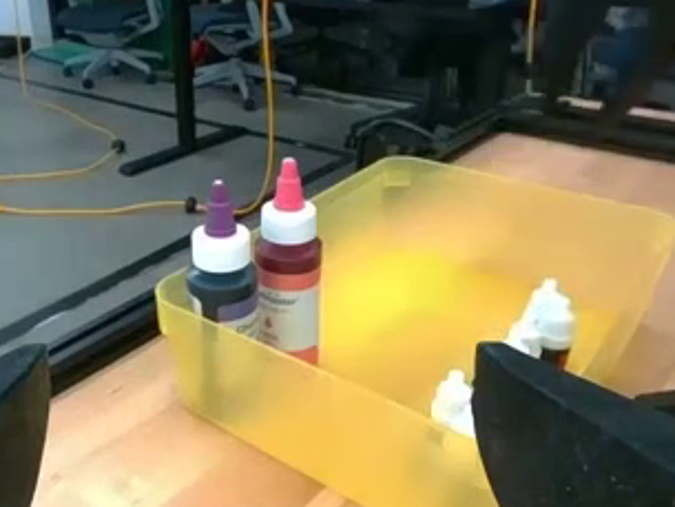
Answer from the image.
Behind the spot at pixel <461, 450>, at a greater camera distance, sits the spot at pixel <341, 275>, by 214 millimeters.
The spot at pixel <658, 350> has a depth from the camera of 453 millimeters.
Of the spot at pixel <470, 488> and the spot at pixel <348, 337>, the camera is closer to the spot at pixel <470, 488>.
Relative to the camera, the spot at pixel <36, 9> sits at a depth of 4334 millimeters.
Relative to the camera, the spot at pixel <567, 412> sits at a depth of 88 millimeters.
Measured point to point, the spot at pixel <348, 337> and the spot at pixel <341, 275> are 62 millimeters apart.
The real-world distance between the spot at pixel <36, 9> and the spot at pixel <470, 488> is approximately 4803 millimeters.
